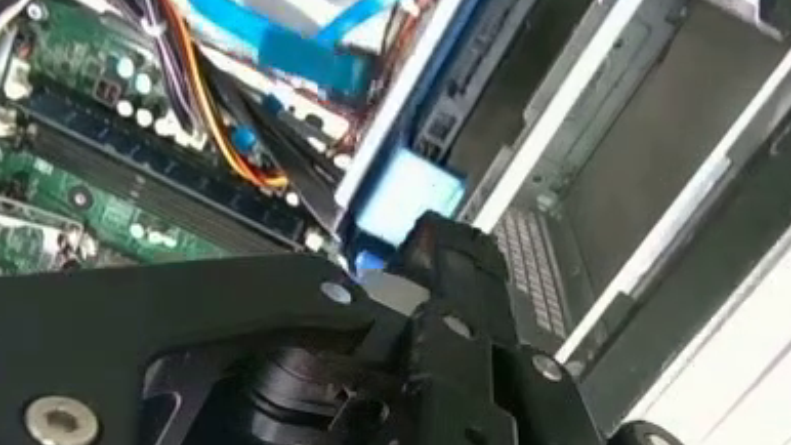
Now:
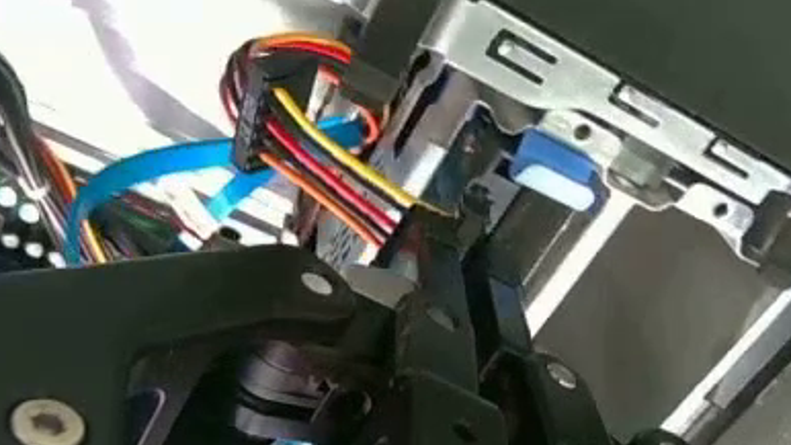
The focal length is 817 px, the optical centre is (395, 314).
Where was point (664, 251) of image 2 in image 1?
[706, 93]
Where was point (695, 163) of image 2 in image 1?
out of view
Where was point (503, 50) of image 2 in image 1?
out of view
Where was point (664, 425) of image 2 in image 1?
[690, 184]
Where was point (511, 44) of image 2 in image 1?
out of view
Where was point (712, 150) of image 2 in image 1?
out of view
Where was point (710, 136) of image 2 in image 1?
out of view
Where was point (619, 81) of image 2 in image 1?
out of view
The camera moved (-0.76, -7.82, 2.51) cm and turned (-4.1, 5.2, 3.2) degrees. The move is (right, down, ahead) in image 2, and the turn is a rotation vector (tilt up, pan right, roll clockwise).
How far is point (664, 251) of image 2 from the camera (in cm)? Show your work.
In image 1: (706, 93)
Lens distortion: small
Corrected for the turn = (706, 93) rotated by (4.1, -5.2, -3.2) degrees = (616, 21)
Disparity in y = 21 − 251 = -230 px
Pixels from centre = 21 − 314 = -293 px
Depth = (focal length × move down − pixels from centre × move ahead) / disparity = (817 × (-7.82) − (-293) × 2.51) / (-230) = (-6388.94 − (-735.43)) / (-230) = -5653.51 / (-230) = 24.6 cm
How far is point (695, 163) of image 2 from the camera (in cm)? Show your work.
In image 1: out of view, so can't triangulate
Depth by eye ≈ 15.2 cm
